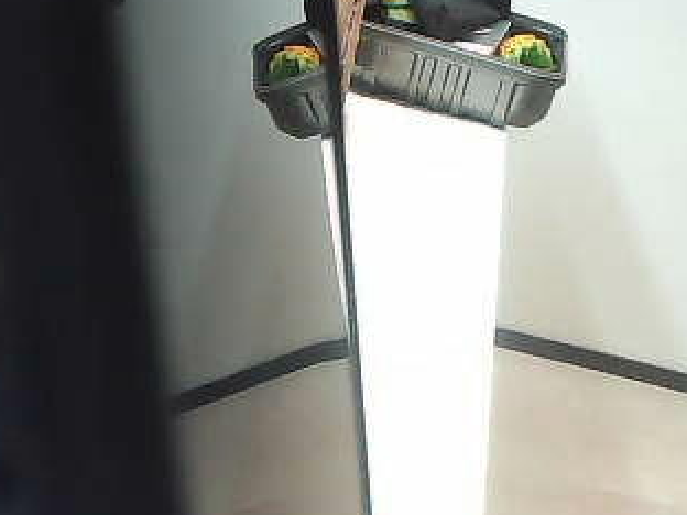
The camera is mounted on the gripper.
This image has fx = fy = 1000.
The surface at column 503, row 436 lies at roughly seven feet from the camera.
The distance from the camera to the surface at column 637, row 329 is eight feet.
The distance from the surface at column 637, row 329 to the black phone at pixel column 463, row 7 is three feet.
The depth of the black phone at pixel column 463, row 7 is five feet.
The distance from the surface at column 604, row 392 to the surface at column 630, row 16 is three feet.
